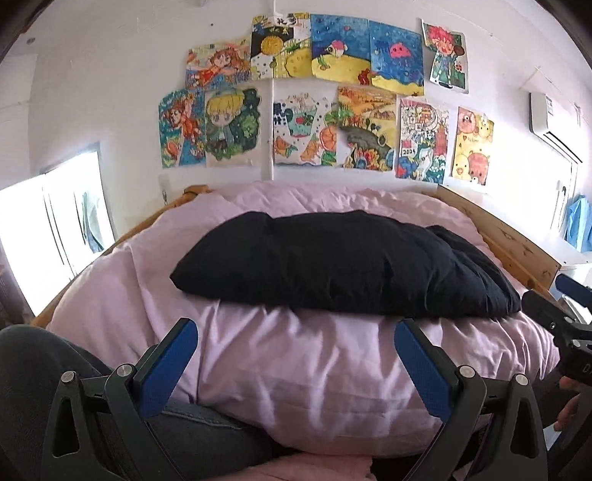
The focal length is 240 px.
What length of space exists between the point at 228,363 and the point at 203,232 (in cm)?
33.4

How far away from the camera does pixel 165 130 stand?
0.897 m

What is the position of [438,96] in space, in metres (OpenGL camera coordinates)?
(0.658, 0.680, -0.785)

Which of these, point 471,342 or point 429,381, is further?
point 471,342

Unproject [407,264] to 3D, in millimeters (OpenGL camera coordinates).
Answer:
(137, -29, -265)

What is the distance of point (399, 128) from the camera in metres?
0.879

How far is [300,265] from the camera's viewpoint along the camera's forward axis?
0.880 feet

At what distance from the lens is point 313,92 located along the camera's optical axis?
2.744 feet

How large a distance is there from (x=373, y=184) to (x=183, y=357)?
1.039 meters

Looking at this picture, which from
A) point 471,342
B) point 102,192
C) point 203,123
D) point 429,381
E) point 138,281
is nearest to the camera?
point 429,381

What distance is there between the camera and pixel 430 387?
0.212 feet

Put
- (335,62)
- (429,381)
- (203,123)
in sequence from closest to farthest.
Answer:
(429,381) < (335,62) < (203,123)

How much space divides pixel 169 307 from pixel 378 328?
10.84 inches

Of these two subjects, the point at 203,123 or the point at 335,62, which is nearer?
the point at 335,62

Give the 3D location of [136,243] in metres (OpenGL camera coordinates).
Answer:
(-0.325, -0.002, -0.401)

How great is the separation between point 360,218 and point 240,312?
0.239 meters

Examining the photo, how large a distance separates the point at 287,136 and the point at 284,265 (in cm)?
79.8

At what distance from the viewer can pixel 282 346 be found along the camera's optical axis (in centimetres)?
24.8

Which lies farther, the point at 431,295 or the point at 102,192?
the point at 102,192

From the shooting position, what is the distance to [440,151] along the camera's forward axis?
2.960ft

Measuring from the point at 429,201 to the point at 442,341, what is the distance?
2.163 ft

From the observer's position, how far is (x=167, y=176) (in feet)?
3.270

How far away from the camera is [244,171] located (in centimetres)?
99.0
